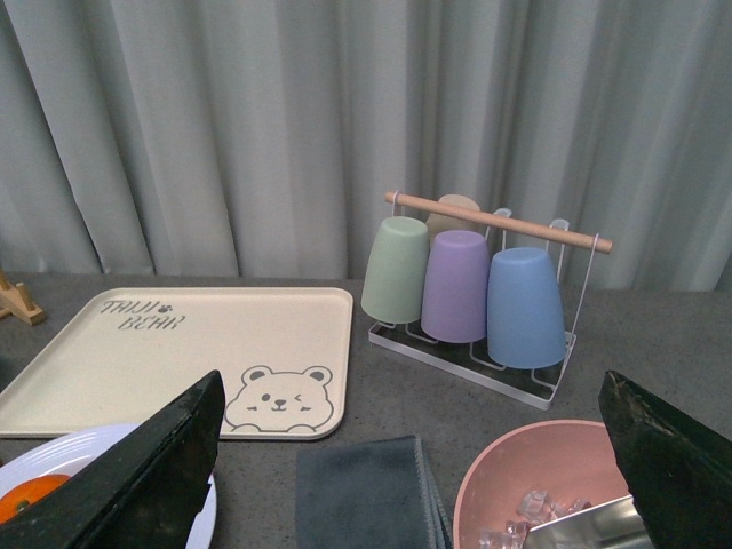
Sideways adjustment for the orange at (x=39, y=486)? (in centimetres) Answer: 26.4 cm left
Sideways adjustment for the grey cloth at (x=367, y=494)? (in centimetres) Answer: 0.8 cm left
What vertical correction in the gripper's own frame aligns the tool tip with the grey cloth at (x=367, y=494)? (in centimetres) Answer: 27.8 cm down
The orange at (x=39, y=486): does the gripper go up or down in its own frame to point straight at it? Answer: down
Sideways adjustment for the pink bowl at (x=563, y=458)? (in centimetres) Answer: 14.1 cm right
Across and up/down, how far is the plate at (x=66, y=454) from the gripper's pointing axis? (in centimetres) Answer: 28.5 cm left, 27.8 cm down
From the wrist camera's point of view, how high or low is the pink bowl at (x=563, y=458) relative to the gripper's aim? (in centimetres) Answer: 22.0 cm down
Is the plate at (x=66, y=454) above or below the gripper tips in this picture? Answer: below
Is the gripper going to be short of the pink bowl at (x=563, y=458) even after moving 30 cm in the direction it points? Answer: no
